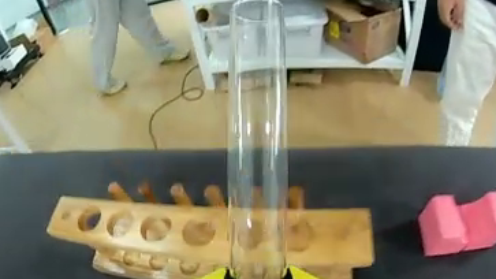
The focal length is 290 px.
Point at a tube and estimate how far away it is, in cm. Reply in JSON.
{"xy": [258, 73], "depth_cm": 10.8}
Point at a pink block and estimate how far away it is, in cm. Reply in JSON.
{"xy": [443, 230], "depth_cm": 20.1}
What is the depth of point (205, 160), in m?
0.319
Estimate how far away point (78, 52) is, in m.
2.441
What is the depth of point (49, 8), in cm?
284.1
